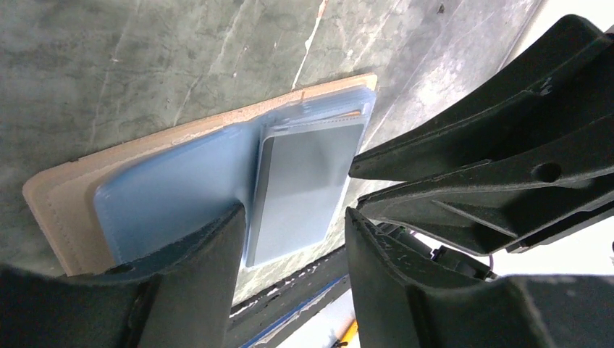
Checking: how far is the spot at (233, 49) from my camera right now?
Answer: Estimated at 0.102 m.
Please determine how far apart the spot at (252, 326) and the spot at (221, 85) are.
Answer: Close to 0.218 m.
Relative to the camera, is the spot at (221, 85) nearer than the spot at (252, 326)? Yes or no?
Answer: Yes.
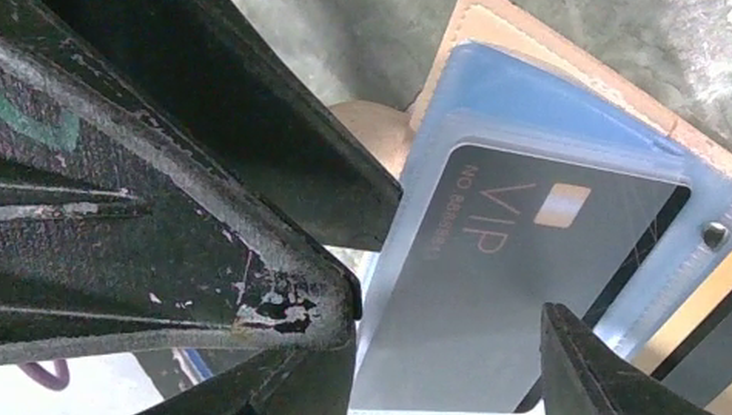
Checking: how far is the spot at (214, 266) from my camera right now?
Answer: Estimated at 0.109 m.
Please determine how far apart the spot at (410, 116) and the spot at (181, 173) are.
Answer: Close to 0.096 m.
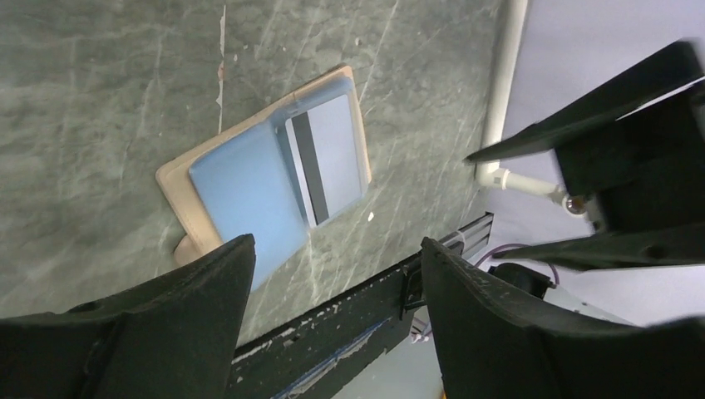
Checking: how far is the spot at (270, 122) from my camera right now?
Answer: Estimated at 0.216 m.
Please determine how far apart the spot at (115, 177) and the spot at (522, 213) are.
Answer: Close to 0.728 m.
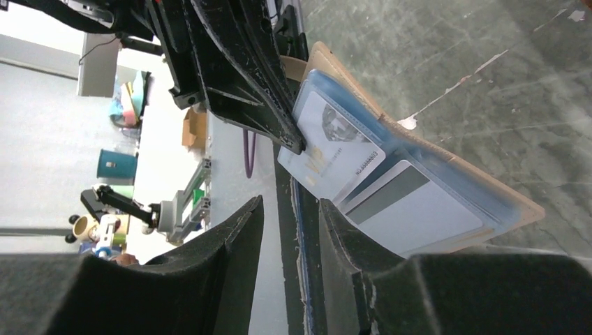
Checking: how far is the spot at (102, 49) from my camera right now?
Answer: Estimated at 0.885 m.
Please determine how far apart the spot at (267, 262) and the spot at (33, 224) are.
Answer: Close to 2.622 m.
